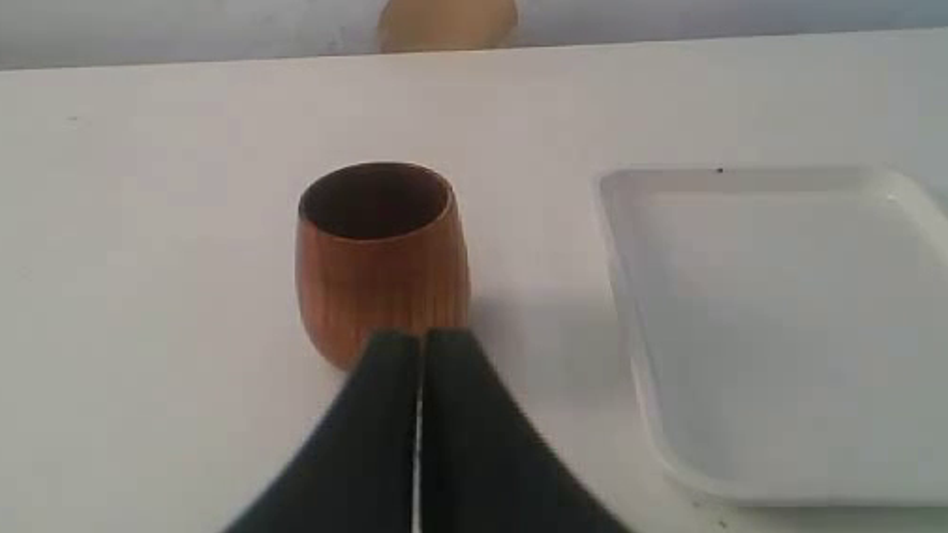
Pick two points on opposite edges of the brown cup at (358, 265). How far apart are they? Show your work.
True size: about 7.1 cm
Endpoints: (296, 274), (466, 250)
Size in the image = sqrt((466 - 296)^2 + (274 - 250)^2) = 172 px
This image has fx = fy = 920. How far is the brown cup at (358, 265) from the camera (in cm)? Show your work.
Depth = focal length * true size / size in the image = 920 * 7.1 / 172 = 38.0 cm
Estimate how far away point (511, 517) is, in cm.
7.4
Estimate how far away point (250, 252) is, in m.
0.504
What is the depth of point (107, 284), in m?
0.486
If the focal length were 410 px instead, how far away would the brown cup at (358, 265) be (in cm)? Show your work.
Depth = focal length * true size / size in the image = 410 * 7.1 / 172 = 16.9 cm
